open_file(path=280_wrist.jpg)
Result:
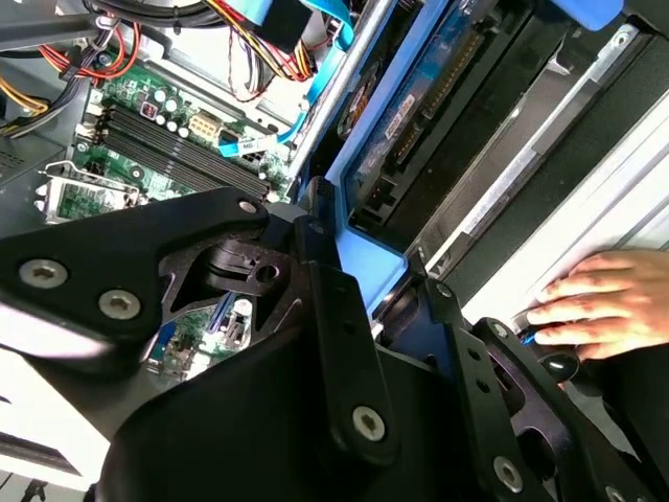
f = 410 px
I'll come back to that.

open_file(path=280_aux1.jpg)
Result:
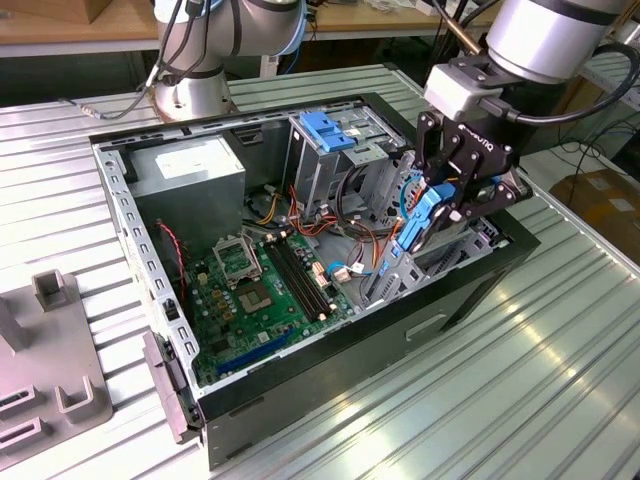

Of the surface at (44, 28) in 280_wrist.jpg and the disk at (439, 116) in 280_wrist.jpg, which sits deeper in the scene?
surface at (44, 28) in 280_wrist.jpg
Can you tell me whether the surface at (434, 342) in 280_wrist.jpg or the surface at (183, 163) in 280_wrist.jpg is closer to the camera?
surface at (434, 342) in 280_wrist.jpg
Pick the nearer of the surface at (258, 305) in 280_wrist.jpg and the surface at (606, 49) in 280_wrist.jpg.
surface at (258, 305) in 280_wrist.jpg
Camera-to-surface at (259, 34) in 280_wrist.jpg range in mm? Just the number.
112
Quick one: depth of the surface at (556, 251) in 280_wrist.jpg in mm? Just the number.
393
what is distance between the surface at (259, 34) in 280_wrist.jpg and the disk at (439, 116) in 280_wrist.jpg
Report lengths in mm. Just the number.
57
